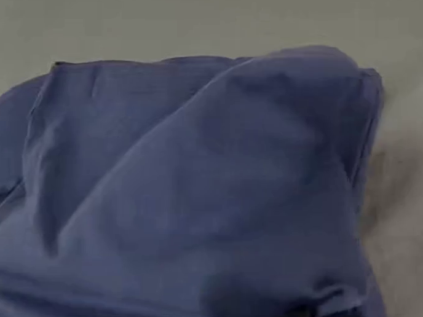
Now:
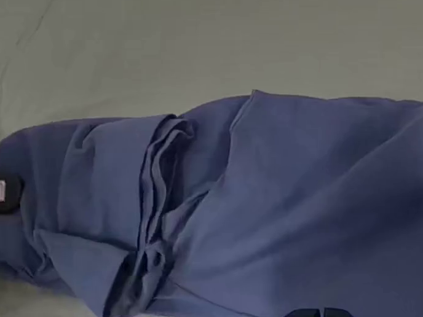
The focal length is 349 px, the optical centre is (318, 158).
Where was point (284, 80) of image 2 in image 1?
[136, 50]
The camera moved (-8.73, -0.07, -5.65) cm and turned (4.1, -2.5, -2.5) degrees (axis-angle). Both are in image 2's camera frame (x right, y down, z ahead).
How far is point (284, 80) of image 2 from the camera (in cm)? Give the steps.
In image 1: (136, 50)
Lens distortion: too large to triangulate
Estimated depth ~ 28.6 cm
